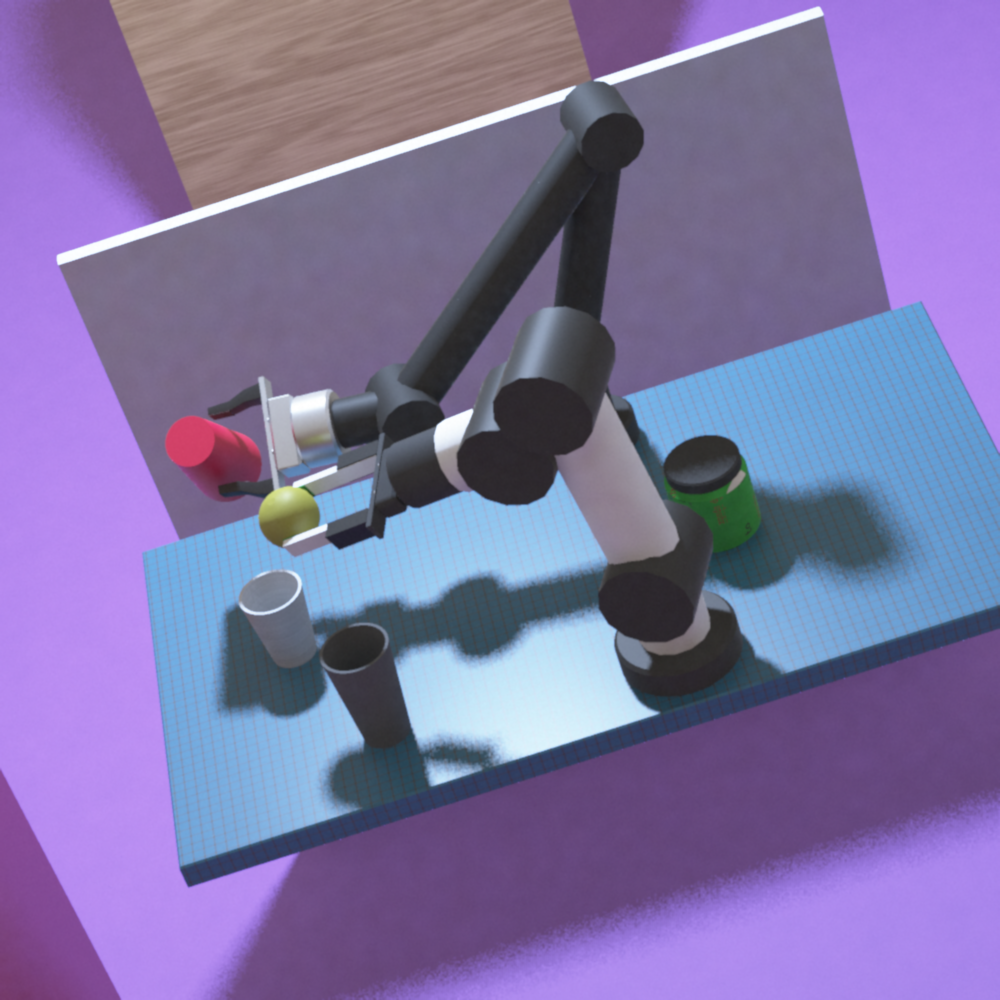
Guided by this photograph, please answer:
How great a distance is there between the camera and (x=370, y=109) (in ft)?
15.91

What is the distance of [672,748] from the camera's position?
3980mm

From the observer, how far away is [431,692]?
2996 millimetres

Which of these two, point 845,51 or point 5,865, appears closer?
point 5,865

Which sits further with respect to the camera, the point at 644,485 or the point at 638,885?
the point at 638,885

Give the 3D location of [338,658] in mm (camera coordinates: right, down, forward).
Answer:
(-157, 154, 2932)

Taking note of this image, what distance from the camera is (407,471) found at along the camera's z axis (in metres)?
2.83

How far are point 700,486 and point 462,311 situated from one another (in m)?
0.30

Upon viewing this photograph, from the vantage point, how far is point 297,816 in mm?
2910

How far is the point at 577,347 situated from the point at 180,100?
221.1 cm

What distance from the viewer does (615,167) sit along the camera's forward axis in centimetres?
299.7

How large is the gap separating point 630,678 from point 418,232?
78.2 centimetres

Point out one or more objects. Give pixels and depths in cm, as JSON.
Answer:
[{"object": "jar", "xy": [714, 488], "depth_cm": 298.7}]

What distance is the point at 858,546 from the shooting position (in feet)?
9.82

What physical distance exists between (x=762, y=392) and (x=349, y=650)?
1.890ft

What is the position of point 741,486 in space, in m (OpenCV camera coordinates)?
(0.241, -0.013, 3.002)

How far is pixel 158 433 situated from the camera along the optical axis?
11.787 feet

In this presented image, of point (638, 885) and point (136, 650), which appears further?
point (136, 650)
